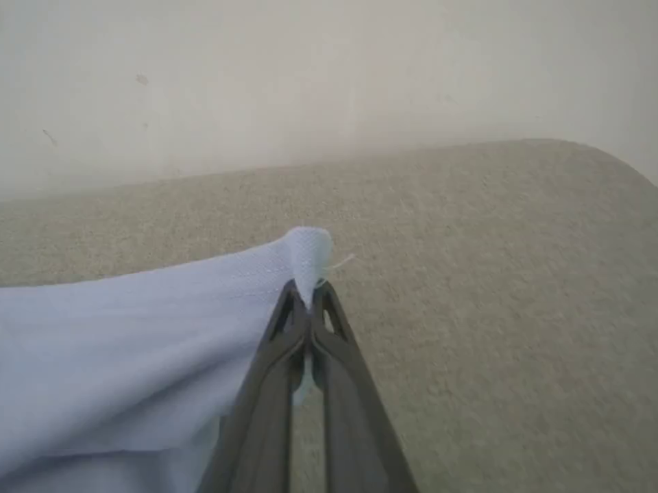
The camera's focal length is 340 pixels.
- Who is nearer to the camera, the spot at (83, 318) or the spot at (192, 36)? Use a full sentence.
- Of the spot at (83, 318) and the spot at (192, 36), the lower depth value goes to the spot at (83, 318).
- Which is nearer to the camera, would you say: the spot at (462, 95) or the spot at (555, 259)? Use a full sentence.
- Between the spot at (462, 95) and the spot at (555, 259), the lens is nearest to the spot at (555, 259).
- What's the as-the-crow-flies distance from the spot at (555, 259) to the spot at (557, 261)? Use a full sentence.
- In the real scene, the spot at (555, 259) and the spot at (557, 261) are separated by 0.2cm, point to point.
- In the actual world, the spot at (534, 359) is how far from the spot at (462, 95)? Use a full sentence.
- As the crow flies, the spot at (534, 359) to the spot at (462, 95) is 28.4cm.
